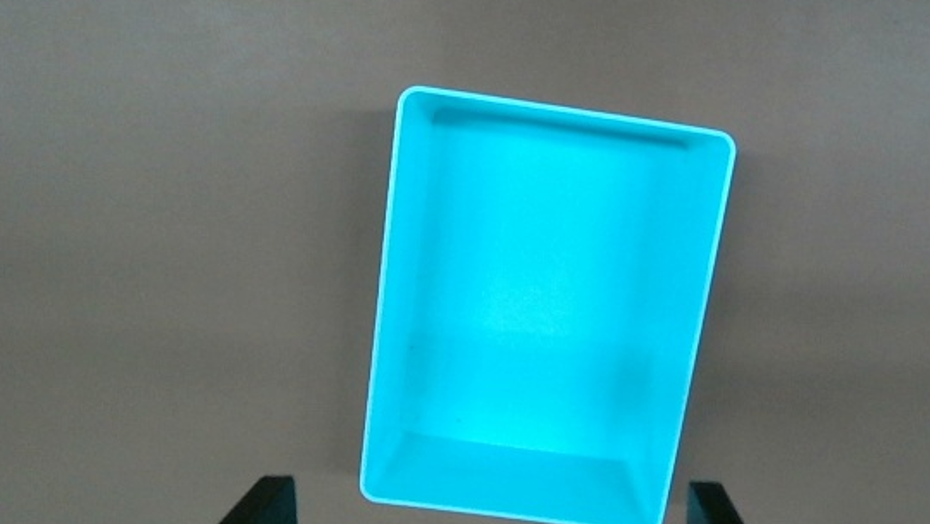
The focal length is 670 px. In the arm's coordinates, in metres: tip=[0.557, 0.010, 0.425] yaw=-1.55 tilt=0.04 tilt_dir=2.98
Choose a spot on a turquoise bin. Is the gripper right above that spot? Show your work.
Turquoise bin: at (555, 231)
Where the gripper would land: (528, 245)
Offset right in the image ≈ 0.023 m
Offset up in the image ≈ 0.012 m
Image right, in the arm's axes = (cos(yaw), sin(yaw)) = (cos(-1.55), sin(-1.55)) = (0.021, -1.000)
Image up, in the arm's axes = (-sin(yaw), cos(yaw)) = (1.000, 0.021)
Move = offset right · image right + offset up · image up = 0.023 · (0.021, -1.000) + 0.012 · (1.000, 0.021) = (0.012, -0.023) m
New position = tip + move = (0.557, 0.010) + (0.012, -0.023) = (0.569, -0.013) m
Length of the move = √(0.012² + (-0.023)²) = 0.026 m
Lined up (within 0.02 m)? 0.026 ≥ 0.02, so no
